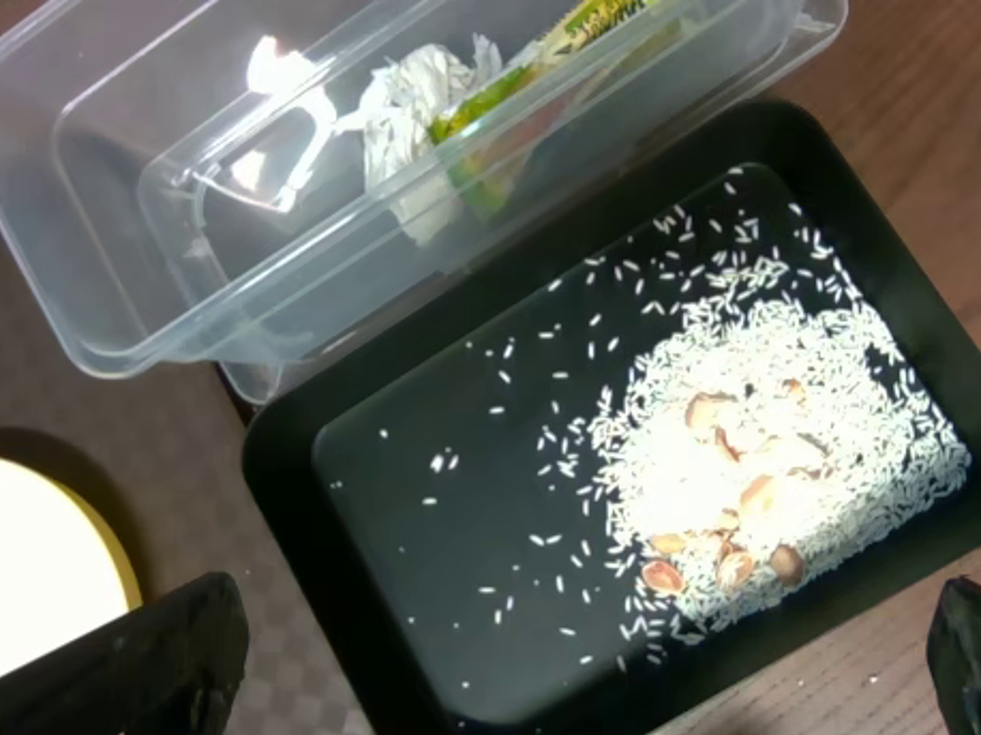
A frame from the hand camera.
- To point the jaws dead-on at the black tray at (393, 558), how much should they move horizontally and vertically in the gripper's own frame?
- Go 85 mm left and 131 mm down.
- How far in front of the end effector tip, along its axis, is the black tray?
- Estimated 180 mm.
